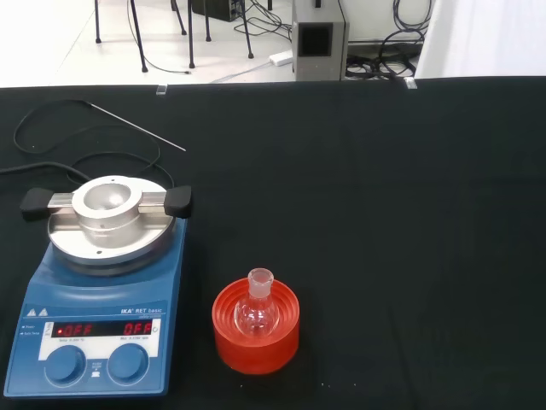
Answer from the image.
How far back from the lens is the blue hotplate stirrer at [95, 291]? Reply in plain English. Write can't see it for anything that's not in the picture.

Estimated at 56.2 centimeters.

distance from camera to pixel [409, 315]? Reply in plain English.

Pixel [409, 315] sits about 61.1 centimeters away.

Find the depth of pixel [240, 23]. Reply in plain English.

Roughly 312.9 centimeters from the viewpoint.

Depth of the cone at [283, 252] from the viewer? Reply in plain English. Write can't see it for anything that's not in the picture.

can't see it

